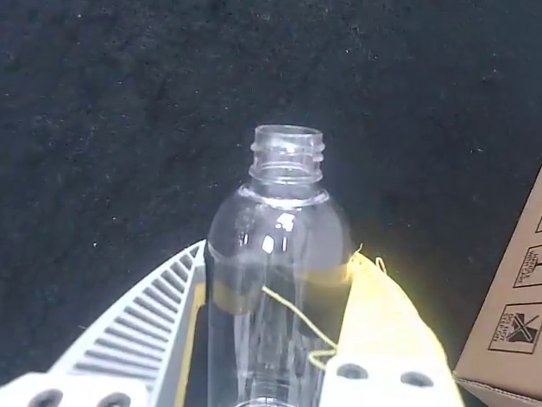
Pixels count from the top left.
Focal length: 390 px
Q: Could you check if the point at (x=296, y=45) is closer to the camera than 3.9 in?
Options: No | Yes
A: No
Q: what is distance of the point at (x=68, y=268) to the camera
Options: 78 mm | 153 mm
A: 153 mm
